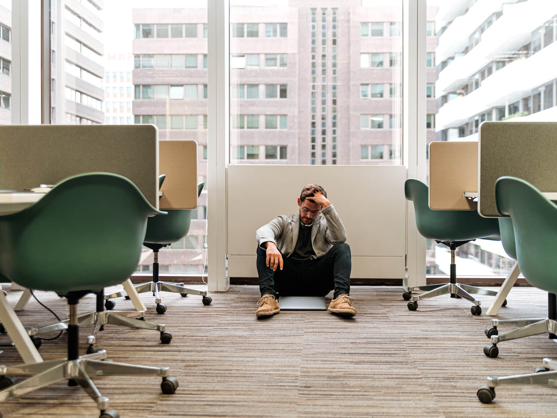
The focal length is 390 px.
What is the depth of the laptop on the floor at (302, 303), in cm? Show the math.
Edge pixels: (278, 303), (325, 303)
Real span ≈ 30.3 cm
Apparent span = 325 − 278 = 47 px
Distance = focal length × real span / apparent span = 390 × 30.3 / 47 = 251.4 cm
